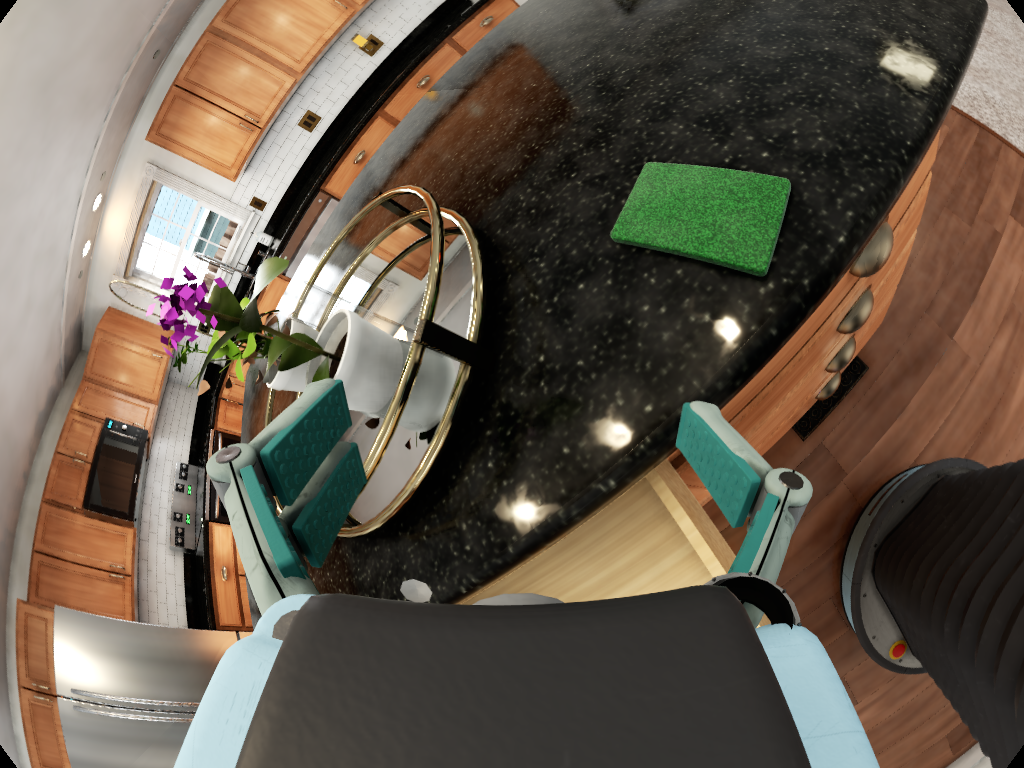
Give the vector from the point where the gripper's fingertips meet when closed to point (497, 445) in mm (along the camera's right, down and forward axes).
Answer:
(-15, 41, 221)

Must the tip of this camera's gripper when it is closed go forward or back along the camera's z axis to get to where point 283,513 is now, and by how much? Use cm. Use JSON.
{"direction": "back", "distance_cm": 3.6}

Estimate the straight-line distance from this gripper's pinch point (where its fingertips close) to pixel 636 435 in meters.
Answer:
0.166

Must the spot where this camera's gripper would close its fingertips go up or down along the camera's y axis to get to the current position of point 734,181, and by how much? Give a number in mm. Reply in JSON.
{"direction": "up", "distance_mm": 190}

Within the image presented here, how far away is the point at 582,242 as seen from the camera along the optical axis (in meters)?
0.355

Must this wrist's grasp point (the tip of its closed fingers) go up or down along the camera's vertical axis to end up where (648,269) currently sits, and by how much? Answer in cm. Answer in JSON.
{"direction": "up", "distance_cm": 11.5}

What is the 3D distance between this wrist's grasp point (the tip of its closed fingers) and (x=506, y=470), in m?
0.215

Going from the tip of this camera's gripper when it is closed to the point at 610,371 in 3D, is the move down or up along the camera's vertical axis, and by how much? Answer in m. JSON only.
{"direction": "up", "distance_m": 0.027}

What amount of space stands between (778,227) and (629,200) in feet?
0.478

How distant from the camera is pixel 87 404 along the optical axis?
1.512m

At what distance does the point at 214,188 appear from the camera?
1851 mm

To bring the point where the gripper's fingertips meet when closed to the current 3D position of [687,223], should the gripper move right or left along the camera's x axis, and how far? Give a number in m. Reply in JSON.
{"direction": "right", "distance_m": 0.146}

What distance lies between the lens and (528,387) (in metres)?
0.349

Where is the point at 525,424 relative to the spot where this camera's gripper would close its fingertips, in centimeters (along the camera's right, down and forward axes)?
(1.0, 2.0, 20.7)

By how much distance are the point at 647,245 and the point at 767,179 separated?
127 millimetres

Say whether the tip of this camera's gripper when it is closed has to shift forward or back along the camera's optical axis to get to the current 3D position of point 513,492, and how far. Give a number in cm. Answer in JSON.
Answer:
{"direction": "forward", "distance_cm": 19.4}

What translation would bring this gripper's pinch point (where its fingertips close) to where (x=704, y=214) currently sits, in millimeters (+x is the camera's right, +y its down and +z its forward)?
(159, -158, 134)

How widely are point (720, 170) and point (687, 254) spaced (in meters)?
0.096

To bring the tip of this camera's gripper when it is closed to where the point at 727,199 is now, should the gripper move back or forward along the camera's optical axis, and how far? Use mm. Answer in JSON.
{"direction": "forward", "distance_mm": 122}

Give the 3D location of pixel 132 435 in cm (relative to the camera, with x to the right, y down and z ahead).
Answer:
(-272.6, 37.0, 171.2)
